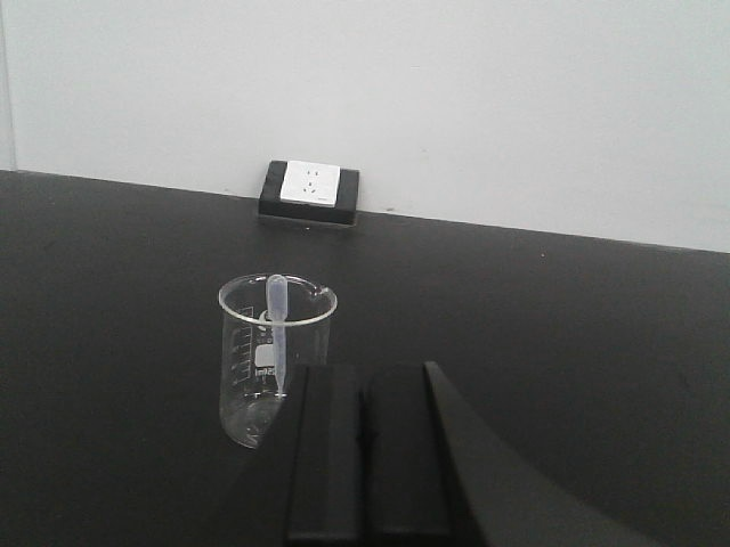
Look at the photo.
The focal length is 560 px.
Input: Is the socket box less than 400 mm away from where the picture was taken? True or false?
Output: False
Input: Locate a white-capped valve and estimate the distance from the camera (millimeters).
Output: I'd need a view that shows the white-capped valve, and this one doesn't.
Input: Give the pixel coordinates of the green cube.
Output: I'd need a view that shows the green cube, and this one doesn't.
